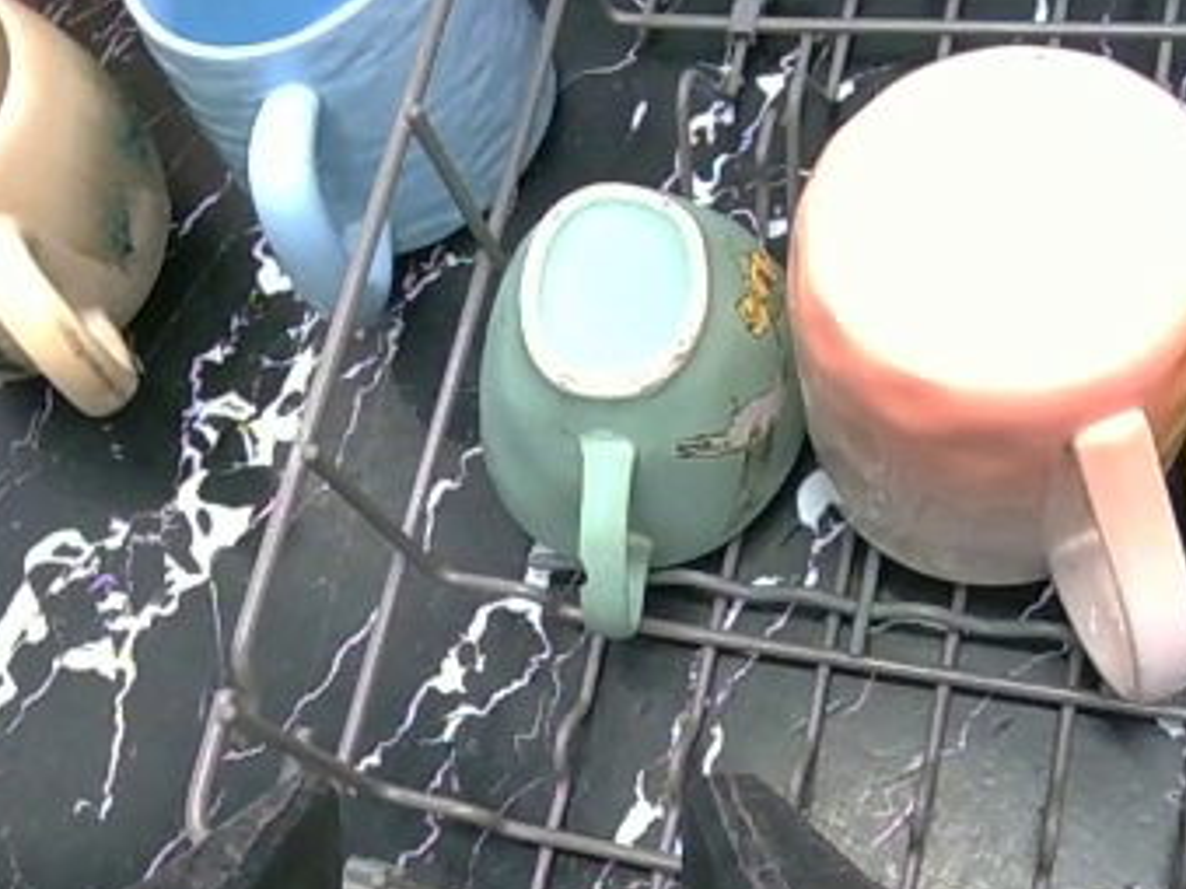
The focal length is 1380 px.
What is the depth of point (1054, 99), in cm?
25.5
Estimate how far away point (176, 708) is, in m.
0.383
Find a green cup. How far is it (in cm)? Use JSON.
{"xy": [641, 400], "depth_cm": 29.7}
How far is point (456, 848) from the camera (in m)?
0.350
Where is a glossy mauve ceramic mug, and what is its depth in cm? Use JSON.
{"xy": [1016, 229], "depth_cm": 25.0}
